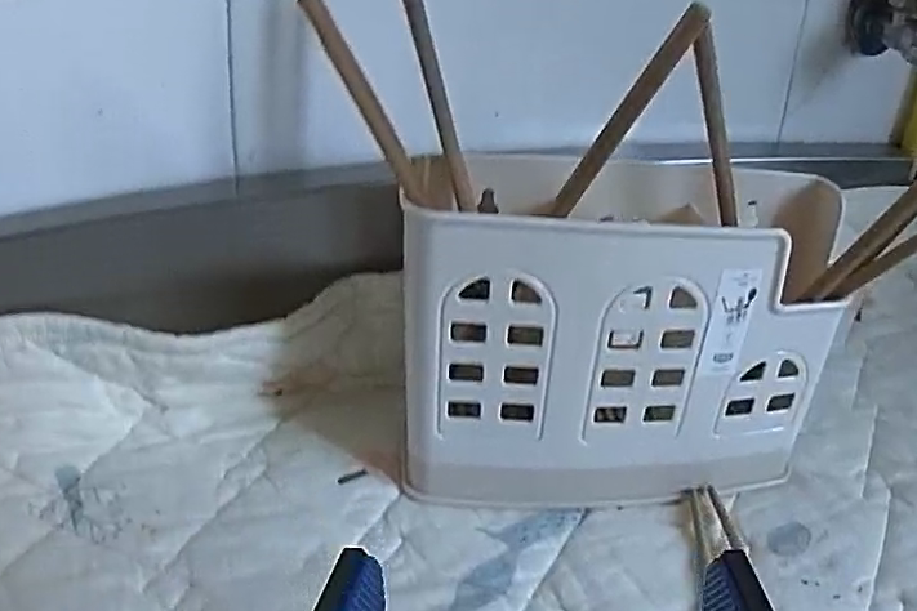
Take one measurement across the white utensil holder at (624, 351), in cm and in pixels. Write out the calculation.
Real size ≈ 15.5 cm
Edge pixels: (624, 162), (629, 503)
Size in pixels = √((629 − 624)² + (503 − 162)²) = 341 px
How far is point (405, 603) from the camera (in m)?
0.30
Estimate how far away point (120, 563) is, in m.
0.30
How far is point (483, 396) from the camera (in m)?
0.32
